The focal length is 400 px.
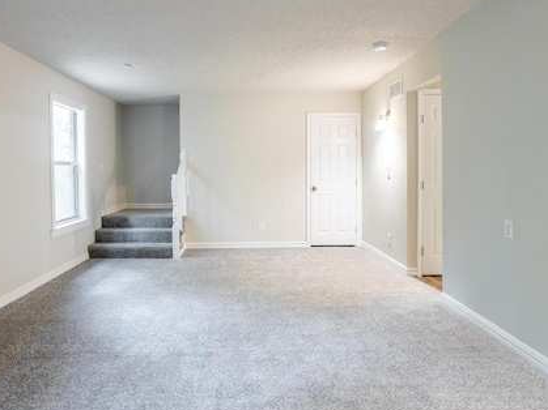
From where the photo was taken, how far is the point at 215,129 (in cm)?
603

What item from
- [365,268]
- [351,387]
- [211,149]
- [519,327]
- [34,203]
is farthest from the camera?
[211,149]

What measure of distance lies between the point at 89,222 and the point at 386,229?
13.1ft

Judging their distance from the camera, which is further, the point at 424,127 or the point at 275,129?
the point at 275,129

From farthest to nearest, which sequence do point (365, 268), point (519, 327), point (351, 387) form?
point (365, 268)
point (519, 327)
point (351, 387)

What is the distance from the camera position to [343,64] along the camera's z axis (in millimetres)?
4562

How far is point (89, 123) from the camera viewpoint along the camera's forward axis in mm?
5388

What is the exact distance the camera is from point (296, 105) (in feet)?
20.1

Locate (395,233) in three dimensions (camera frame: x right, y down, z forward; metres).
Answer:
(1.45, 0.33, 5.02)

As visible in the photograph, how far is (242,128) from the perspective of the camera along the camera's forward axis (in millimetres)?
6070

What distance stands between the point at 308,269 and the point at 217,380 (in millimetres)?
2753

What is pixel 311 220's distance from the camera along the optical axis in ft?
20.7

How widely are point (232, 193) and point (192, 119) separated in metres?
1.29

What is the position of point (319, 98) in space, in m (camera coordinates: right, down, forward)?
(0.69, -1.65, 6.17)

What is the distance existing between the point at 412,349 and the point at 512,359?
58 centimetres

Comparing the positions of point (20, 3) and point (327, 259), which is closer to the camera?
point (20, 3)

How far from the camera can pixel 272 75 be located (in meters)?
4.96

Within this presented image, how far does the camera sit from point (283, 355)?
2.68m

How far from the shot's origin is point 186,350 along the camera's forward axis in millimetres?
2719

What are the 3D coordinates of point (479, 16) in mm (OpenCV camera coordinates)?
(1523, -1419, 3074)

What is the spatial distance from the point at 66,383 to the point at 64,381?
0.07 feet

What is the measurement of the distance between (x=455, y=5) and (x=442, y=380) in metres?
2.58

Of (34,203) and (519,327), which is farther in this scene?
(34,203)
